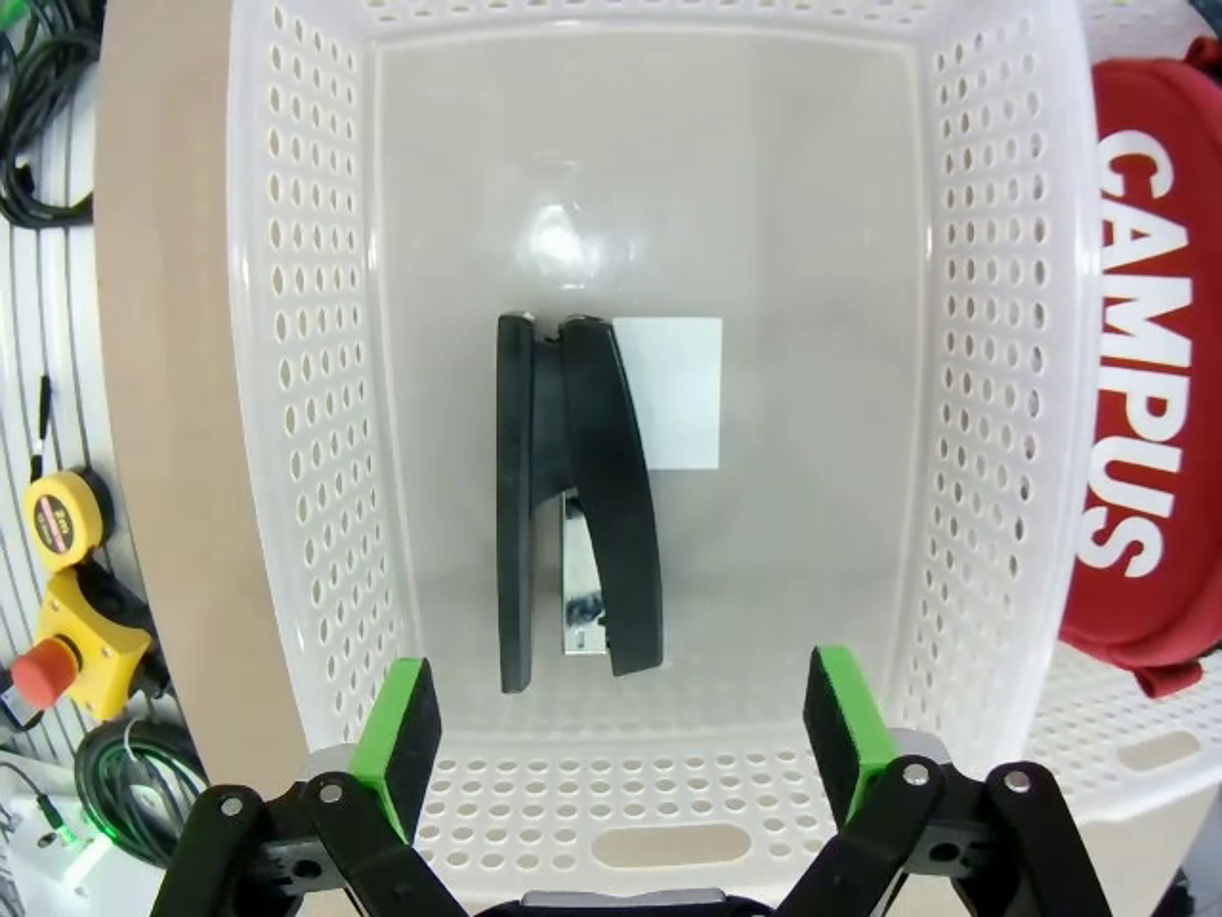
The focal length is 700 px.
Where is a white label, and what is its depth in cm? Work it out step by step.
Pixel: (673, 354)
Edge pixels: (667, 319), (667, 469)
Span in pixels = 469 - 319 = 150 px
Actual span ≈ 4.9 cm
Distance from the camera = focal length * actual span / span in pixels = 700 * 4.9 / 150 = 22.9 cm
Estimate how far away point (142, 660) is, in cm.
37.7
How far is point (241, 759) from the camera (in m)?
0.267
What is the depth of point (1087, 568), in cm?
20.0
